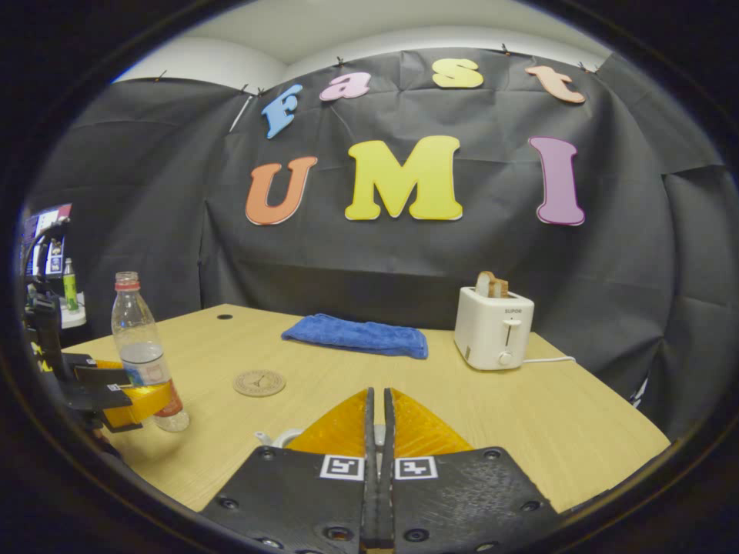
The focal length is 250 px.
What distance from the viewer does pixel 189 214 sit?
33.68 inches

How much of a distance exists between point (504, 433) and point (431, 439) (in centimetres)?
26.4

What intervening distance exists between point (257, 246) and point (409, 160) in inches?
24.64

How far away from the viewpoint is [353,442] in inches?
3.12

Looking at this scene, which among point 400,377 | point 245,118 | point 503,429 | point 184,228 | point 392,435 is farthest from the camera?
point 245,118

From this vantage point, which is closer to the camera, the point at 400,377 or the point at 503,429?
the point at 503,429

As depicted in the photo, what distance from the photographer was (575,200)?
0.45 meters

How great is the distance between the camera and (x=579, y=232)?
0.47 meters

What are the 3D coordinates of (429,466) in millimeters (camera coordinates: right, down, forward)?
(19, 73, 57)

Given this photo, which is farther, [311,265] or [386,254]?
[311,265]

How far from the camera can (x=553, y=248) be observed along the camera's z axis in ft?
1.70

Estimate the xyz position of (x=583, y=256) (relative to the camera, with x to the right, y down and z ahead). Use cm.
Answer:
(58.5, -7.1, 47.9)

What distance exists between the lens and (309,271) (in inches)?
30.45

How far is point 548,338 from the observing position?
1.851ft

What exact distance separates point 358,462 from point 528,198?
0.70 metres

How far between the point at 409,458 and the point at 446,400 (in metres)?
0.33

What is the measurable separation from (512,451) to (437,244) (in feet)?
1.90

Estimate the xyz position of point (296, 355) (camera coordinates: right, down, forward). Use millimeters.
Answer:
(-162, 193, 497)

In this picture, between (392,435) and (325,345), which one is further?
(325,345)

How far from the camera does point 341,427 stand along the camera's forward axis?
0.09 m

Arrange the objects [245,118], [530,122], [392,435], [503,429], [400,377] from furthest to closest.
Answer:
[245,118] → [530,122] → [400,377] → [503,429] → [392,435]

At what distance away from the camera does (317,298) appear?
77.7 cm

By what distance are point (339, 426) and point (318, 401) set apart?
28.1 centimetres
